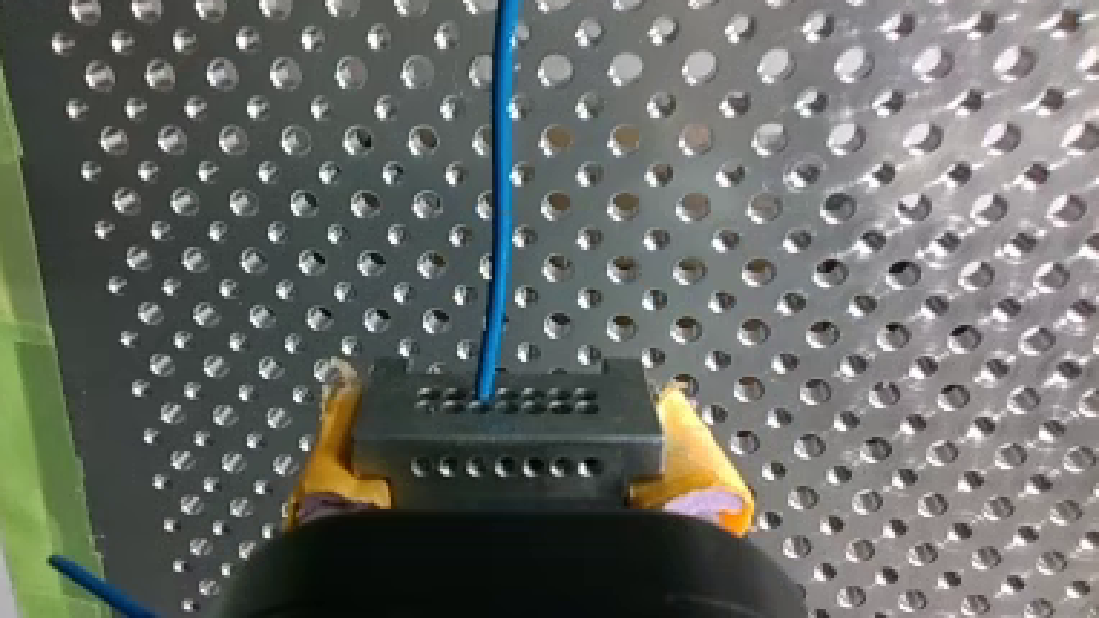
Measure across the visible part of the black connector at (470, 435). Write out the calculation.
Physical size ≈ 4.0 cm
Edges: (355, 435), (660, 435)
Size in pixels = 660 - 355 = 305 px
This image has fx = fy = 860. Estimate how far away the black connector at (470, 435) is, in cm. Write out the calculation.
Depth = focal length · physical size / size in pixels = 860 · 4.0 / 305 = 11.3 cm
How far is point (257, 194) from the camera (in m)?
0.275
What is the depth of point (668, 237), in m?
0.261
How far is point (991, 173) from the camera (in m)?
0.239
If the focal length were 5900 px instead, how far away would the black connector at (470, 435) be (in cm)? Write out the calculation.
Depth = focal length · physical size / size in pixels = 5900 · 4.0 / 305 = 77.4 cm
